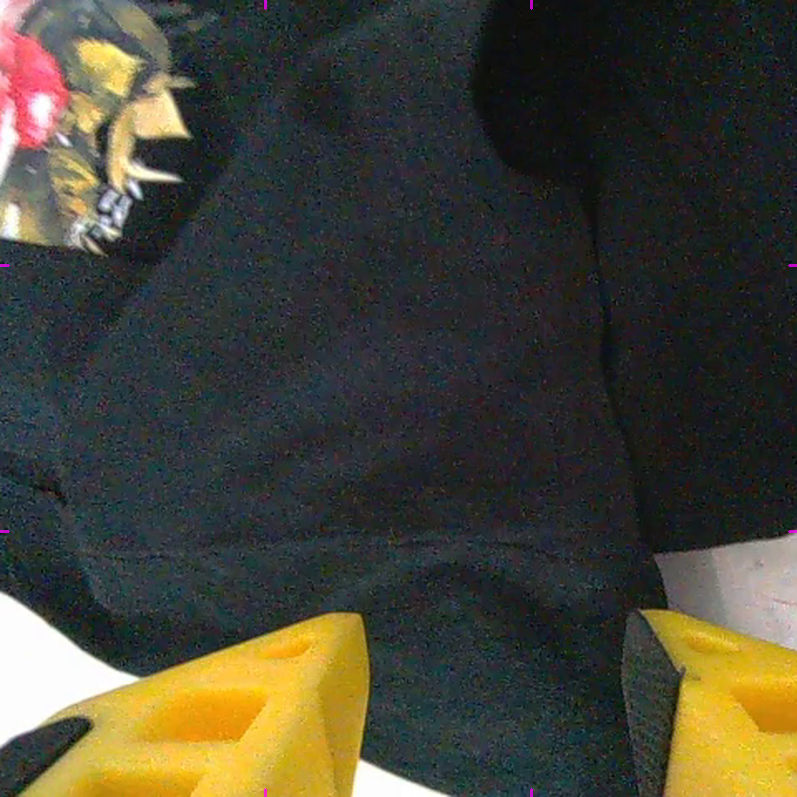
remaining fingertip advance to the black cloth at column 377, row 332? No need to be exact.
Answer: 6 cm.
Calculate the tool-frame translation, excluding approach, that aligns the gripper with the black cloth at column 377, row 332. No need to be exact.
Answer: 2 cm to the left, then 3 cm up.
